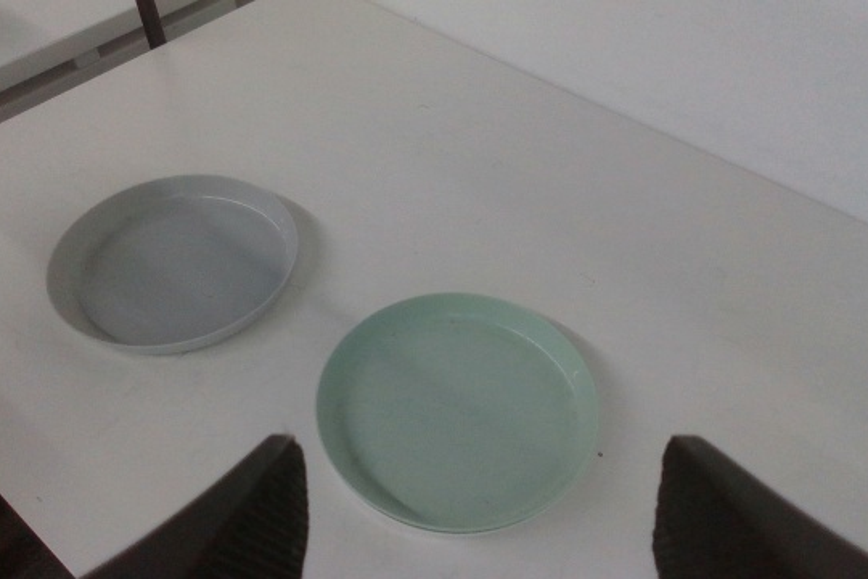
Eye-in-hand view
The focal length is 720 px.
**Between the pale mint green bowl located at 457,406 and the grey bowl located at 176,261, which is at greater depth? Use a full sentence.**
Looking at the pale mint green bowl located at 457,406 and the grey bowl located at 176,261, the one further back is the grey bowl.

**Set the gripper width for the pale mint green bowl located at 457,406: how wide is it? A rough figure will do. Use a full sentence.**
Measured across, the pale mint green bowl located at 457,406 comes to 18 cm.

**What distance is there between the grey bowl located at 176,261 and the pale mint green bowl located at 457,406? A rough figure will do. Use a full sentence.**
The vector from the grey bowl located at 176,261 to the pale mint green bowl located at 457,406 has a length of 26 cm.

